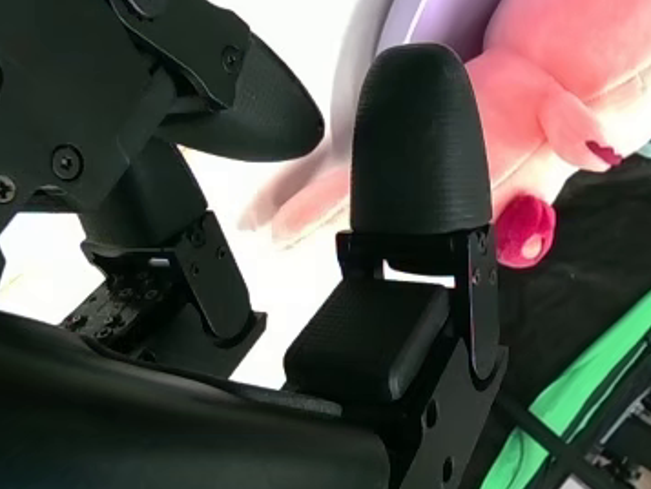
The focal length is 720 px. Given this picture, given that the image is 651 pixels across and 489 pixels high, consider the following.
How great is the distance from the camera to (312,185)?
33.4 centimetres

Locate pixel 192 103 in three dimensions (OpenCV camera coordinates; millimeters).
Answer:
(-17, -19, 98)

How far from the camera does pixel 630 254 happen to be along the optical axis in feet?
3.17

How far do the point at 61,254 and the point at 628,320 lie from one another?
0.85 m

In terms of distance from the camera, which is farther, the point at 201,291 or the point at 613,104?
the point at 613,104

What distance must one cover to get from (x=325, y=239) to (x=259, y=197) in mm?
66

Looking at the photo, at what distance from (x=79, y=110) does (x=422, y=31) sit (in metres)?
0.29

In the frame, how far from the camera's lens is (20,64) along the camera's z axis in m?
0.08

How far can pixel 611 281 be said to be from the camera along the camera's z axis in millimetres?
949

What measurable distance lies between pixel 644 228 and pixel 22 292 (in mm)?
913

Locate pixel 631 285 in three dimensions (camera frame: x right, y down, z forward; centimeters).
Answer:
(41.9, 5.6, 94.6)

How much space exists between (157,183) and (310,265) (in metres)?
0.27

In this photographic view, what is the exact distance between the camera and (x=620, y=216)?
992 millimetres

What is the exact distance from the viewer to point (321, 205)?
329mm

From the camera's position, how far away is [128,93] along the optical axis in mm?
87

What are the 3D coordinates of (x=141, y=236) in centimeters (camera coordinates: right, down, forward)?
(-3.1, -0.1, 12.7)

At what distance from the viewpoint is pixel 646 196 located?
1005mm

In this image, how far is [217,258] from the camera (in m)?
0.14
